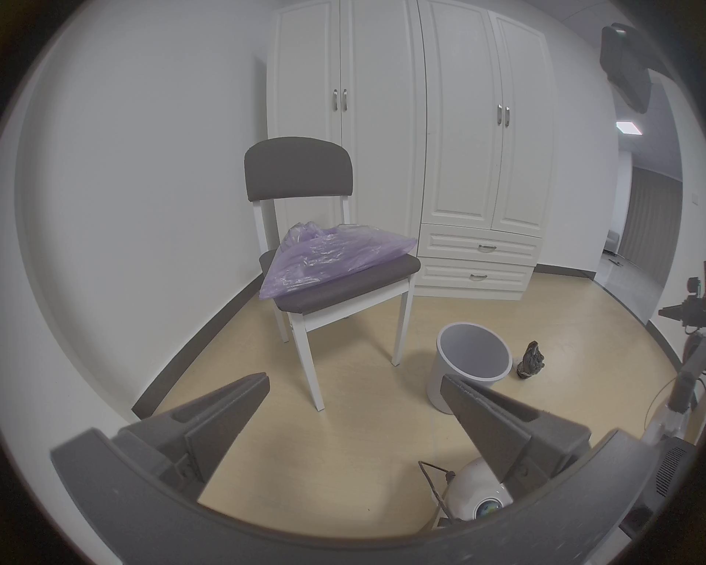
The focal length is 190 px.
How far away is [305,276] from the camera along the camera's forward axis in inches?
13.44

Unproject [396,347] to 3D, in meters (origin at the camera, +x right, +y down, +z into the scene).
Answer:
(0.155, 0.232, 0.661)

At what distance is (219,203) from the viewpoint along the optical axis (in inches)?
31.97

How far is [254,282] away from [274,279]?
39.28 inches

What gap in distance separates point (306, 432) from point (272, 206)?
47.37 inches

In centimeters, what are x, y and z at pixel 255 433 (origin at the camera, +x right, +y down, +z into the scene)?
(-30.5, 46.8, 45.7)

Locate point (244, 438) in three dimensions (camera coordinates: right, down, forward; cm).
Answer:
(-33.7, 48.1, 43.5)

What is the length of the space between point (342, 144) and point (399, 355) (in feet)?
3.15

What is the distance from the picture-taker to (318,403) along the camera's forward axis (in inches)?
20.60

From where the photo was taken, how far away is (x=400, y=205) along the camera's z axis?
2.927 feet

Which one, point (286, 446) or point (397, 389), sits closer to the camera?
point (286, 446)

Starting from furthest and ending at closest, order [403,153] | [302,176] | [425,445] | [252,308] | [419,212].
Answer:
[252,308], [419,212], [403,153], [302,176], [425,445]

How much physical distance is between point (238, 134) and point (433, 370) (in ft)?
4.85

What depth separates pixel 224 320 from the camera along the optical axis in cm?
89.7

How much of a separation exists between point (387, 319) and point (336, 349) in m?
0.32

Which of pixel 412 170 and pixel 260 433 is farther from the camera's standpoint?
pixel 412 170

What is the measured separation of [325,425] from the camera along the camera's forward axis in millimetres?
501

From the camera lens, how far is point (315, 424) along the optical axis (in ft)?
1.65

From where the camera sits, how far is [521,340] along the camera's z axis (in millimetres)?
742

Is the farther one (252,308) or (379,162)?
(252,308)

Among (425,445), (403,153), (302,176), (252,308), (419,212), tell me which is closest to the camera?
(425,445)

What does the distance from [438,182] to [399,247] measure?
22.99 inches

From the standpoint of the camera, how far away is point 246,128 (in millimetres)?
865
